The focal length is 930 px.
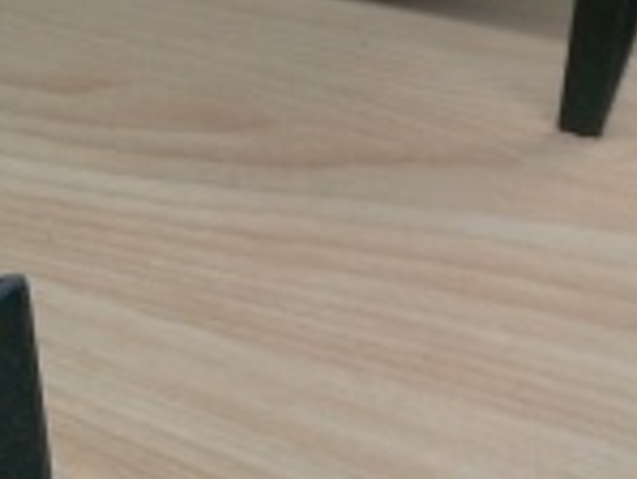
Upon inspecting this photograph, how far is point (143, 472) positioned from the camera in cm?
20.0

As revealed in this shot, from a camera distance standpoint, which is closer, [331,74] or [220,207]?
[220,207]

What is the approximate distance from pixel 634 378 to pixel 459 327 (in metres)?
0.045

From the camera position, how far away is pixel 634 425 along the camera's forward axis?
20.7 cm

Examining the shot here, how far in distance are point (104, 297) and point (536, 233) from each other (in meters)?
0.122

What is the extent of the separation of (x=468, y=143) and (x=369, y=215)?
56 mm

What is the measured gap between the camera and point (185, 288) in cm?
25.0

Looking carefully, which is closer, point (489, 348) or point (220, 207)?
point (489, 348)

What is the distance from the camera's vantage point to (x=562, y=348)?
22.9 centimetres

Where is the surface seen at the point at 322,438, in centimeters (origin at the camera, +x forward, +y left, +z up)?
(20.6, -0.1, -4.4)

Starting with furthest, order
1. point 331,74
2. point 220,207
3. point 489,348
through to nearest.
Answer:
point 331,74
point 220,207
point 489,348

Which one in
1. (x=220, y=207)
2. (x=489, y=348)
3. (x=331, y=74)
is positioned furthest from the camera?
(x=331, y=74)

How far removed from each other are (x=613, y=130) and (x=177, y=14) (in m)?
0.187

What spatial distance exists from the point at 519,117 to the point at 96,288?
0.160 m

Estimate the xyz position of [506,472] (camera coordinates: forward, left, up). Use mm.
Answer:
(198, -41, -50)

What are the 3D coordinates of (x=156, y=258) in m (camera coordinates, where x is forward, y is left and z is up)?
(0.260, 0.044, -0.005)

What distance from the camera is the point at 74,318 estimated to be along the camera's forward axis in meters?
0.241

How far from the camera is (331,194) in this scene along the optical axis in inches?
11.25

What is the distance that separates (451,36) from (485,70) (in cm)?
3.4

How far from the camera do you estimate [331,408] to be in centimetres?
21.4

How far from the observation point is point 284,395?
217mm

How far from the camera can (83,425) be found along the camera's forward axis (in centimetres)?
21.1
